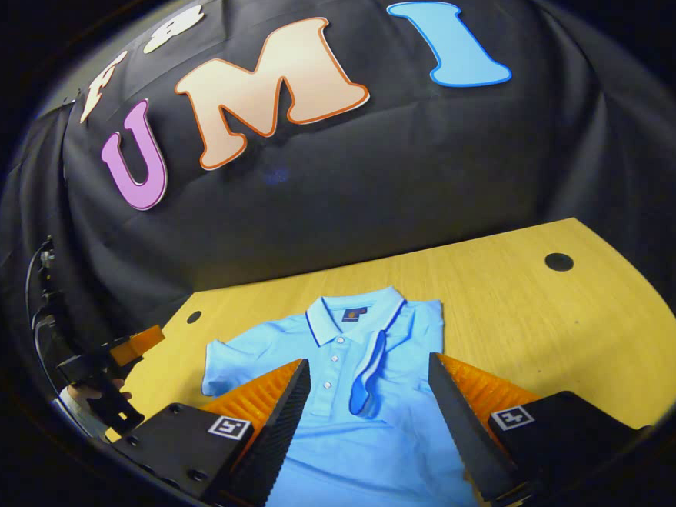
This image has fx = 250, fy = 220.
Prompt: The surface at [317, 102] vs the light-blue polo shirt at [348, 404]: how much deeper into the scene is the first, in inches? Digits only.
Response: 5.1

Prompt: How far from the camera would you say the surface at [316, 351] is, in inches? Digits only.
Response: 13.2

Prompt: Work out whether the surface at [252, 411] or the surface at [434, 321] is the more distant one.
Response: surface at [434, 321]

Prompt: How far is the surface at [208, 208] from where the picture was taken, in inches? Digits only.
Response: 19.1

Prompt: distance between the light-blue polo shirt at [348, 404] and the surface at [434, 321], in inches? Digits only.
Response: 6.6

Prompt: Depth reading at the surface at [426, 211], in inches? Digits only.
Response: 17.2

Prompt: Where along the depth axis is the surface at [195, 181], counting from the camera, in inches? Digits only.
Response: 17.7

